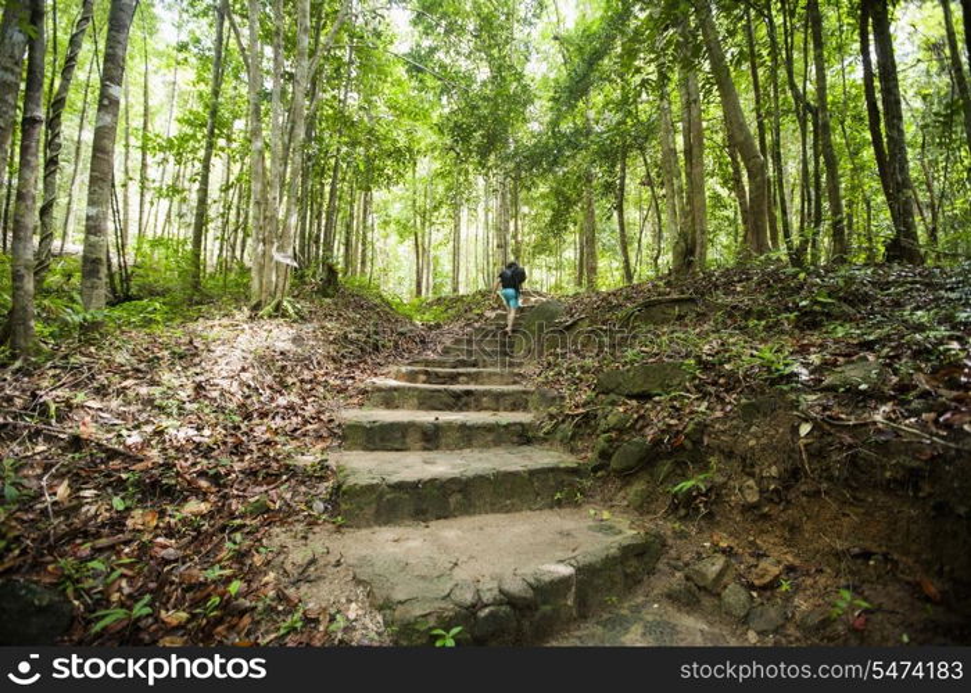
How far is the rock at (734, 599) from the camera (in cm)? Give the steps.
Endpoints: (736, 583), (736, 620)
Physical span ≈ 20.2 cm
Span in pixels = 620 − 583 = 37 px
Focal length ≈ 410 px
Depth = focal length × physical span ÷ span in pixels = 410 × 20.2 ÷ 37 = 223.8 cm
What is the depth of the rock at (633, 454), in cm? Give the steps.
Endpoints: (613, 473), (645, 440)
Physical span ≈ 35.5 cm
Span in pixels = √((645 − 613)² + (473 − 440)²) = 46 px
Depth = focal length × physical span ÷ span in pixels = 410 × 35.5 ÷ 46 = 316.4 cm
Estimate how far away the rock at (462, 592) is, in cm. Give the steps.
Endpoints: (449, 595), (479, 595)
Physical span ≈ 15.3 cm
Span in pixels = 479 − 449 = 30 px
Depth = focal length × physical span ÷ span in pixels = 410 × 15.3 ÷ 30 = 209.1 cm
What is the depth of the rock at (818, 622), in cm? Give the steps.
Endpoints: (796, 620), (834, 620)
Physical span ≈ 18.9 cm
Span in pixels = 834 − 796 = 38 px
Depth = focal length × physical span ÷ span in pixels = 410 × 18.9 ÷ 38 = 203.9 cm
